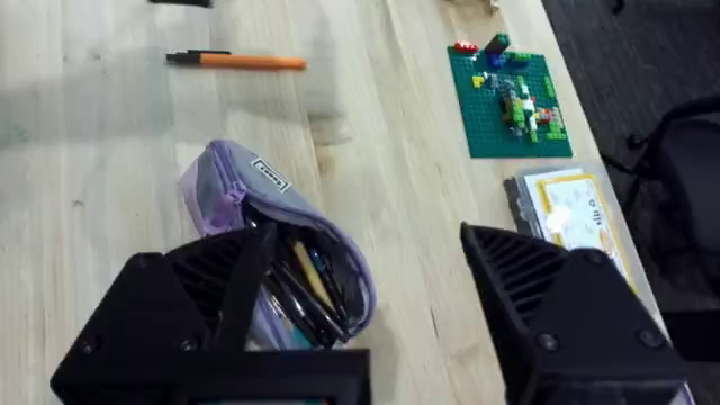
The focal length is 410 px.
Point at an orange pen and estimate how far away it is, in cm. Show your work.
Pixel: (194, 57)
Opposite edges: (166, 56), (305, 63)
Size in the image = sqrt((305 - 166)^2 + (63 - 56)^2) = 139 px
Real size: about 14.5 cm
Depth = focal length * real size / size in the image = 410 * 14.5 / 139 = 42.8 cm
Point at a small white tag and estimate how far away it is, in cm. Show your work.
Pixel: (261, 164)
Opposite edges: (255, 159), (286, 188)
Size in the image = sqrt((286 - 255)^2 + (188 - 159)^2) = 42 px
Real size: about 3.8 cm
Depth = focal length * real size / size in the image = 410 * 3.8 / 42 = 37.1 cm
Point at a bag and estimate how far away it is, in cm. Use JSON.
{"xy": [239, 192], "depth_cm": 31.2}
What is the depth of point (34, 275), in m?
0.341
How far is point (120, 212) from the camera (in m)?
0.375
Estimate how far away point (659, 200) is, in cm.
185.9
